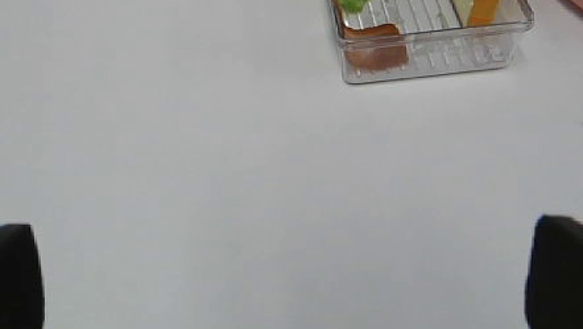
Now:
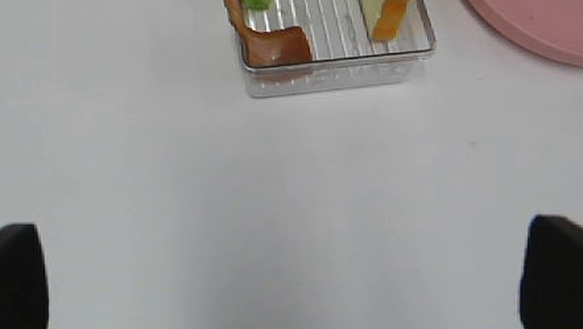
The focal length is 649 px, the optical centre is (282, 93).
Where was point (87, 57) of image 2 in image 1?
[193, 55]
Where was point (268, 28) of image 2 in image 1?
[362, 26]
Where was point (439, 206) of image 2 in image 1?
[553, 180]
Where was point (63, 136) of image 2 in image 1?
[171, 119]
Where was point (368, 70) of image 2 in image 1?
[465, 50]
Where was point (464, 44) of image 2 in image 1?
[564, 34]
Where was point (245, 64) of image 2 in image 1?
[340, 37]
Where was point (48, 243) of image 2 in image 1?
[154, 210]
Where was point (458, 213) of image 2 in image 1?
[574, 186]
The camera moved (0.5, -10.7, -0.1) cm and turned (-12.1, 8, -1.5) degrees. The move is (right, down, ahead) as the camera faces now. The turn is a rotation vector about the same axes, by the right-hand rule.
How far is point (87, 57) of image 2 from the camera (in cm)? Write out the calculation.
Same point in image 1: (193, 55)
Lens distortion: small
Without the rotation = (193, 55) rotated by (12.1, -8, 1.5) degrees = (96, -94)
Parallax in y = -94 - 57 = -151 px
Pixels from centre = -94 - 93 = -187 px
Depth = (focal length * move down - pixels from centre * move ahead) / parallax = (649 * (-10.7) - (-187) * (-0.1)) / (-151) = (-6944.3 - 18.7) / (-151) = -6963 / (-151) = 46.1 cm
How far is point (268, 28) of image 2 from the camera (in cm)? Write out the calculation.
Same point in image 1: (362, 26)
Lens distortion: small
Without the rotation = (362, 26) rotated by (12.1, -8, 1.5) degrees = (276, -116)
Parallax in y = -116 - 28 = -144 px
Pixels from centre = -116 - 93 = -209 px
Depth = (focal length * move down - pixels from centre * move ahead) / parallax = (649 * (-10.7) - (-209) * (-0.1)) / (-144) = (-6944.3 - 20.9) / (-144) = -6965.2 / (-144) = 48.4 cm
